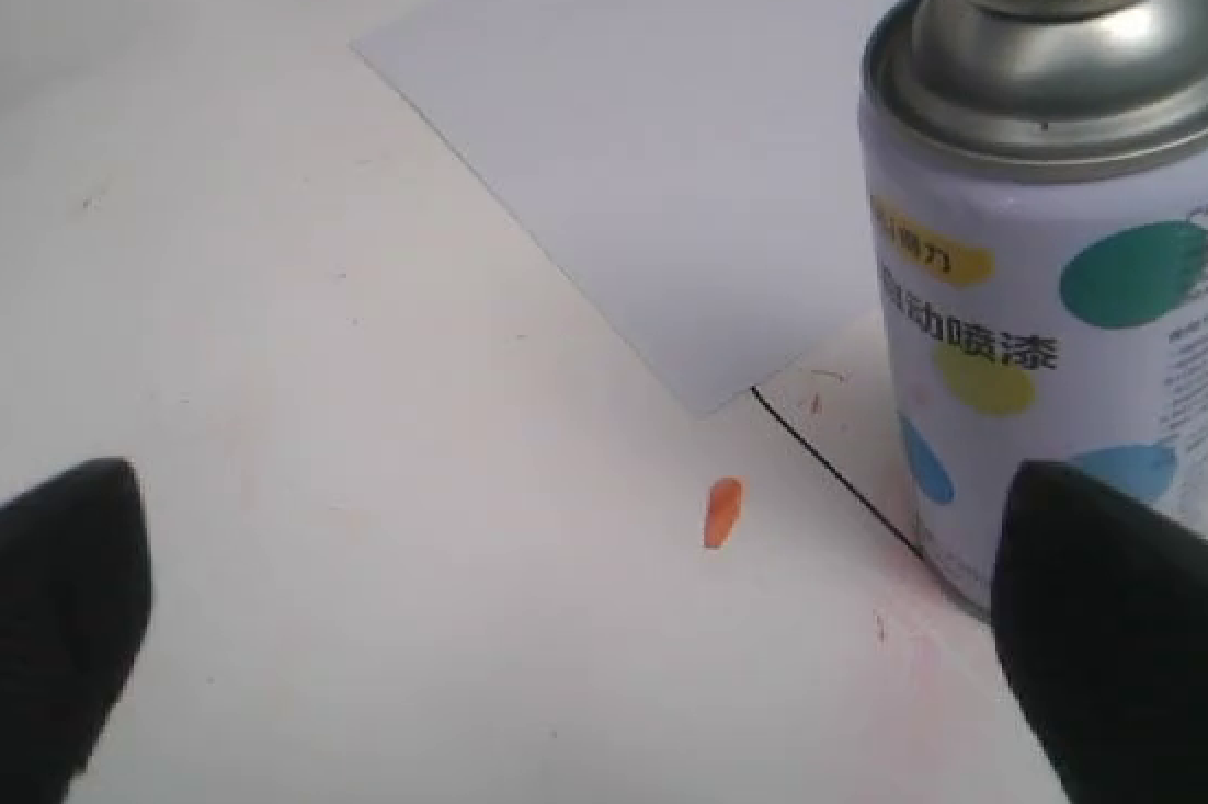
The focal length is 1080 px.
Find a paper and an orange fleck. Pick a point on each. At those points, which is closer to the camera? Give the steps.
Paper: pixel (700, 117), depth ≈ 40.1 cm
Orange fleck: pixel (726, 511), depth ≈ 28.1 cm
Depths: 28.1 < 40.1
Answer: orange fleck
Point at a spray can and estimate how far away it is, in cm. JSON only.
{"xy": [1066, 294], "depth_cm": 15.8}
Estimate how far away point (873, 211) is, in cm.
17.9
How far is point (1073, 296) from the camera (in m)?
0.16
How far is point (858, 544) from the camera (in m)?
0.26
